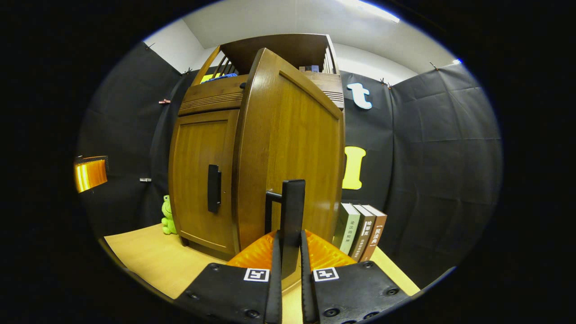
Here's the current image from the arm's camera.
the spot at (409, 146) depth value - 76 cm
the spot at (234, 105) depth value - 37 cm
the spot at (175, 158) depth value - 38 cm
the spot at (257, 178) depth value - 13 cm
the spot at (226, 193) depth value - 36 cm
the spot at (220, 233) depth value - 37 cm
